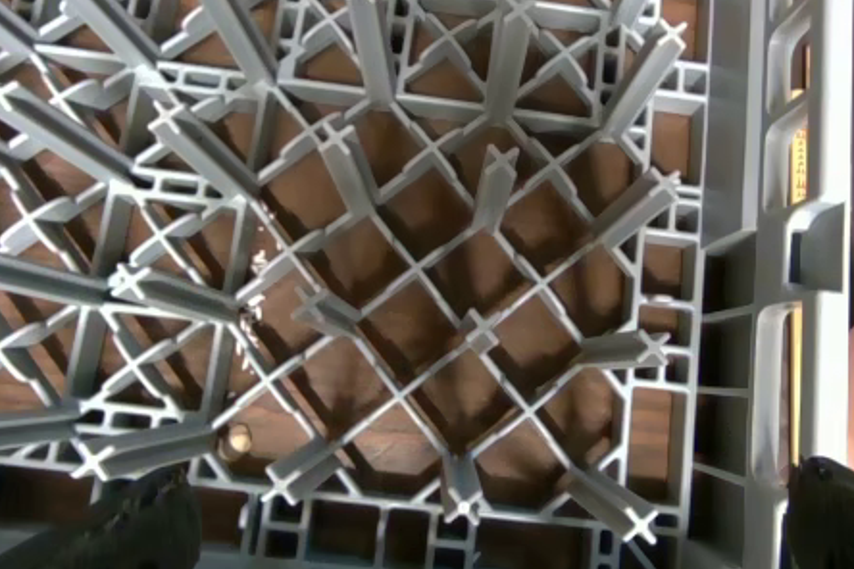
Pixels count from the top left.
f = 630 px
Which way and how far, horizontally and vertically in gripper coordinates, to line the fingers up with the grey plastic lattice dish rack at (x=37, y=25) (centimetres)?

left: 19.9 / up: 5.1

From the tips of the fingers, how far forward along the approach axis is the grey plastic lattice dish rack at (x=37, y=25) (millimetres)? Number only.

225

